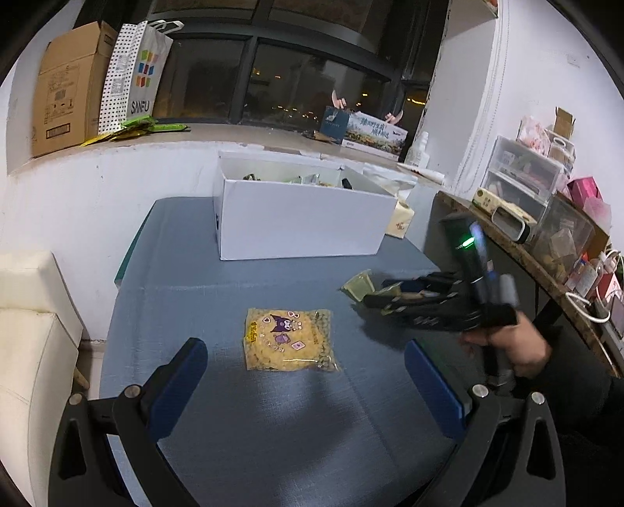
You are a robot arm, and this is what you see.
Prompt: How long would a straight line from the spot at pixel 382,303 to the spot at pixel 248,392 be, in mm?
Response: 174

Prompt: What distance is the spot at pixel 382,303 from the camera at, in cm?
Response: 26.7

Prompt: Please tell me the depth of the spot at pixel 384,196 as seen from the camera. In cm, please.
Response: 36.1

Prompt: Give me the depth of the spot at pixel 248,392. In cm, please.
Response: 18.9

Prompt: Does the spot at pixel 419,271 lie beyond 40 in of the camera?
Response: no

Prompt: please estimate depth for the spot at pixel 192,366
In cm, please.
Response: 8.9

